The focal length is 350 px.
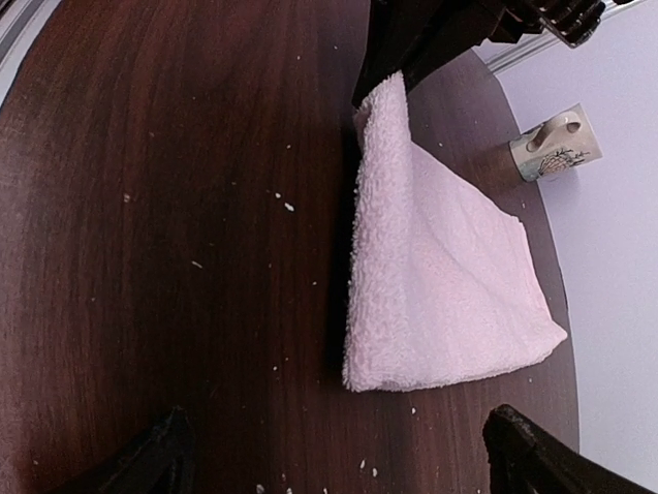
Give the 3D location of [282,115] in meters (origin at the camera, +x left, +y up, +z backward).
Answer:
(0.023, 0.066, -0.166)

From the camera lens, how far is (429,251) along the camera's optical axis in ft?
0.617

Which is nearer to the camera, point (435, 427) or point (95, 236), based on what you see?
point (95, 236)

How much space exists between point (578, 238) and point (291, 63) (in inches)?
22.82

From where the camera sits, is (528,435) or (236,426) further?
(236,426)

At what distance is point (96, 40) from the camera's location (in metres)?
0.105

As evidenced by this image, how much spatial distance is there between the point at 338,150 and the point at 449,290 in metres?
0.100

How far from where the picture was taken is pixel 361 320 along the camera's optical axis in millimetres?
111

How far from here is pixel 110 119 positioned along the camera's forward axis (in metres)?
0.105

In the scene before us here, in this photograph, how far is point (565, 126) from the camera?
409mm

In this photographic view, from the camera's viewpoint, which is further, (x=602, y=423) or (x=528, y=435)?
(x=602, y=423)

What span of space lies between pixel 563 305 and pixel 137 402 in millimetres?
598

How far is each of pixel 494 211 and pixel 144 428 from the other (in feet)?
1.012

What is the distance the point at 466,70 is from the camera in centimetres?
46.3

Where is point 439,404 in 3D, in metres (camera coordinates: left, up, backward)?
(-0.065, -0.093, -0.186)

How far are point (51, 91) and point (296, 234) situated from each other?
0.117 meters

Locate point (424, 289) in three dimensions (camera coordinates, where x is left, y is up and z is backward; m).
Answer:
(-0.048, -0.022, -0.173)

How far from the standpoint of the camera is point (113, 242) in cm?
9.8

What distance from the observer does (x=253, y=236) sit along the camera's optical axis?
135 millimetres

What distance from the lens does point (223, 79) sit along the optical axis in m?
0.146

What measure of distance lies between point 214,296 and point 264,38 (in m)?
0.147

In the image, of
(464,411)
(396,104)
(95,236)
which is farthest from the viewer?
(464,411)

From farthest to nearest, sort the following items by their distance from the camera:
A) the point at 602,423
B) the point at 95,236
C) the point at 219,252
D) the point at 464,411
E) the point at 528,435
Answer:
1. the point at 602,423
2. the point at 464,411
3. the point at 219,252
4. the point at 95,236
5. the point at 528,435
